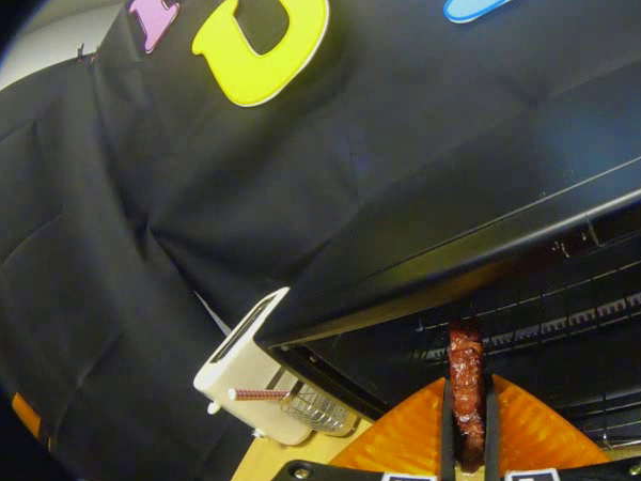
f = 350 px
Operator: Check: the spot at (x=513, y=55) nearer than 20 cm to camera? (Y/N)
Robot: N
Operator: which of the spot at (x=443, y=139) and the spot at (x=501, y=247) does the camera see from farther away
Reply in plain English.
Robot: The farther one is the spot at (x=443, y=139).
Operator: Report the depth value at the spot at (x=348, y=117). Reply in plain English.
Robot: Its depth is about 45.4 cm.
Operator: Check: the spot at (x=505, y=102) nearer than 20 cm to camera? (Y/N)
Robot: N
